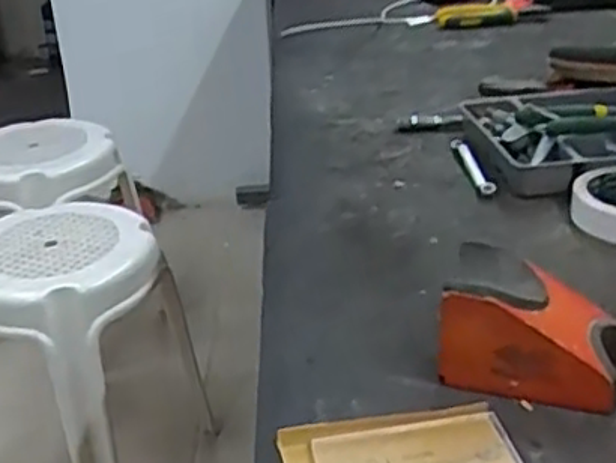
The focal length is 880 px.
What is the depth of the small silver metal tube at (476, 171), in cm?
77.4
